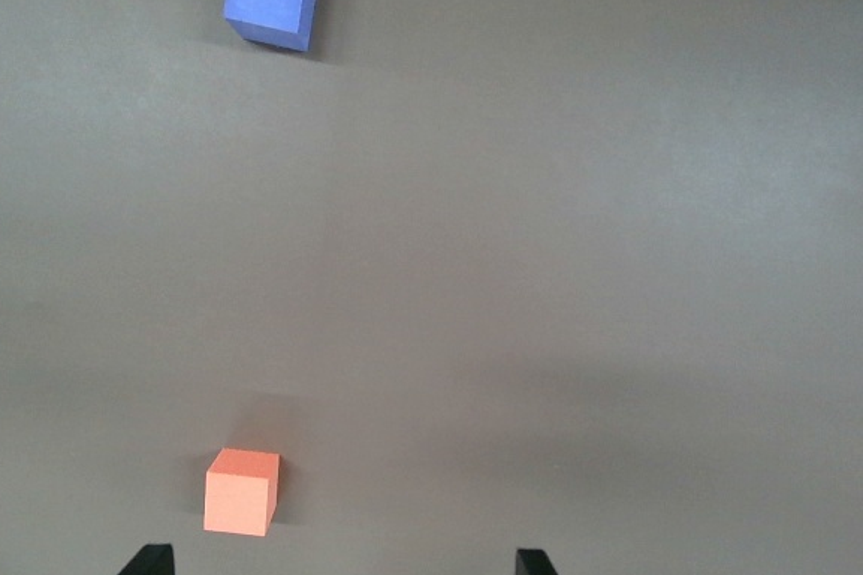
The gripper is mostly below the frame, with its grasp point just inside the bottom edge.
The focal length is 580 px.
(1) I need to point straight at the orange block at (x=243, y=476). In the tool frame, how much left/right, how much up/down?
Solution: 0.126 meters to the left; 0.109 meters down
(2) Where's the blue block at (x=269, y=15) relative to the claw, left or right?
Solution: left
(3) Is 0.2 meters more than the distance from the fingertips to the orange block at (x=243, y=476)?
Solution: no
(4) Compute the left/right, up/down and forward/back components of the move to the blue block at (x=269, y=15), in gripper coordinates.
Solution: 0.079 meters to the left; 0.286 meters up; 0.325 meters forward
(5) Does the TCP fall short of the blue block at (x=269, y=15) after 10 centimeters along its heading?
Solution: yes
